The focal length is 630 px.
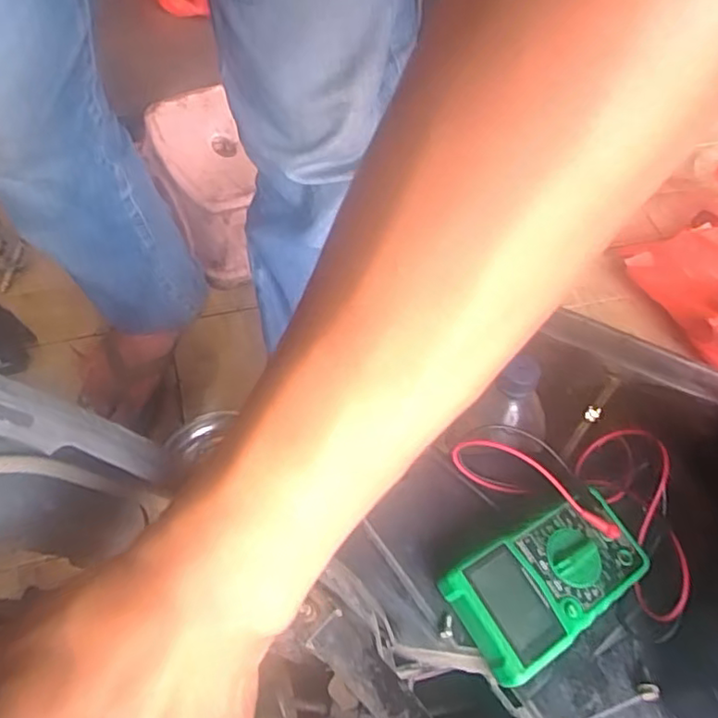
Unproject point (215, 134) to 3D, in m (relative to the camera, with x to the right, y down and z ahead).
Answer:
(-0.214, -0.334, 0.939)

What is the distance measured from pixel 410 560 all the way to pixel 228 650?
0.25 metres

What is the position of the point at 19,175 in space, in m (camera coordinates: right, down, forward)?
(-0.254, -0.138, 0.474)

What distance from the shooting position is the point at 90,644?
0.630 ft

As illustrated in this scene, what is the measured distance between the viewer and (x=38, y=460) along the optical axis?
262mm

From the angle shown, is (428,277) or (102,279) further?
(102,279)

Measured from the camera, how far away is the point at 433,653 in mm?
407

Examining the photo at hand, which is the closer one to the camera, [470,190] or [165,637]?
[470,190]

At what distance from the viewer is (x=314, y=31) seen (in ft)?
1.31

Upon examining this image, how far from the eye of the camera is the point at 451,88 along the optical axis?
0.14 m

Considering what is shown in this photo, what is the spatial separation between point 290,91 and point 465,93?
1.023ft

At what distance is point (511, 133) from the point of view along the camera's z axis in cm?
13.5

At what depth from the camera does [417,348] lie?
16.2 centimetres

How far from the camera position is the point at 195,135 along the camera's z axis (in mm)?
932

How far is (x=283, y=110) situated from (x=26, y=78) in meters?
0.17

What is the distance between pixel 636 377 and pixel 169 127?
0.77m

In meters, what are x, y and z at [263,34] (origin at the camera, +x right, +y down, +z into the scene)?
(-0.061, -0.208, 0.405)

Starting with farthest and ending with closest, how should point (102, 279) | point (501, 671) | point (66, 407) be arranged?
point (102, 279), point (501, 671), point (66, 407)

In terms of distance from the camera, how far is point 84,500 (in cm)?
28.1

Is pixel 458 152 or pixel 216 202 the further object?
pixel 216 202

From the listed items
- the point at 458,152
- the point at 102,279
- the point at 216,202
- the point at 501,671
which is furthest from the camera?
the point at 216,202

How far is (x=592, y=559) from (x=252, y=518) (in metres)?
0.32

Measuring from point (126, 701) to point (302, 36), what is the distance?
0.38 meters
